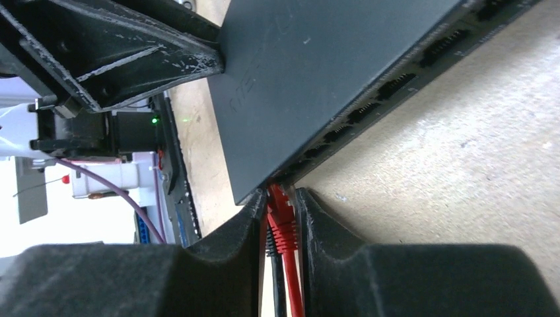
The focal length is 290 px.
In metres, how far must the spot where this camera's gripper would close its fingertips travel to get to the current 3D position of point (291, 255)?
0.021

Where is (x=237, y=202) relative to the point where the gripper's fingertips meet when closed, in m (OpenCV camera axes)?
(-0.025, -0.003, 0.016)

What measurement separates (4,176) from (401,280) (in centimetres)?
261.7

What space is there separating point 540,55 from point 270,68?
0.089 m

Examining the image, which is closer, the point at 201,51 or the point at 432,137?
the point at 432,137

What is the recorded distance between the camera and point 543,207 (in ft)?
0.224

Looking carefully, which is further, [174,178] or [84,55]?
[174,178]

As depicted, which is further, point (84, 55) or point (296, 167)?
point (84, 55)

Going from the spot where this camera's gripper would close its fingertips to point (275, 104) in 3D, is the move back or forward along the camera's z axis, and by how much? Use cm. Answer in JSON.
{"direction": "back", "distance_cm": 2.6}

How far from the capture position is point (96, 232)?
90.58 inches

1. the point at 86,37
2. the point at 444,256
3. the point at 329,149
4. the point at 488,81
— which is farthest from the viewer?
the point at 86,37

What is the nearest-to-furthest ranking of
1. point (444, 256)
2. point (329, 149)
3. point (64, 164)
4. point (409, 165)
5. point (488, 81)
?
1. point (444, 256)
2. point (488, 81)
3. point (409, 165)
4. point (329, 149)
5. point (64, 164)

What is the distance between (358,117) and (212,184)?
0.212 metres

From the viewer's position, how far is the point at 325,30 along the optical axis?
94mm

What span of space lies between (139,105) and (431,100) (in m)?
0.483

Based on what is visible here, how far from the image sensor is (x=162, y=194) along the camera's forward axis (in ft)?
1.684

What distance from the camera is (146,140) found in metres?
0.425

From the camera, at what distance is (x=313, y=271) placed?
7.8cm

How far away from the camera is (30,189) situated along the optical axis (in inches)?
41.52

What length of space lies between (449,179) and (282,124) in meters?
0.064

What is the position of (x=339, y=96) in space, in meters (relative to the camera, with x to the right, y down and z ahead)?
(0.017, -0.021, 0.090)

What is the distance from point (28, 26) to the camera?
13.4 cm

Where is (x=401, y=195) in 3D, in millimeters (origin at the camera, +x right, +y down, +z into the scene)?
(41, 12, 102)

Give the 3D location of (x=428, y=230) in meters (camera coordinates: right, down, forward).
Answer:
(0.047, 0.022, 0.094)

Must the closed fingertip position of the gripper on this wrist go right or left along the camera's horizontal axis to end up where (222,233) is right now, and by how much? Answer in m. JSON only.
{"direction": "left", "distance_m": 0.017}

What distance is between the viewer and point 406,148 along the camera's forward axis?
9.9cm

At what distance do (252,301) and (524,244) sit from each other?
0.242 ft
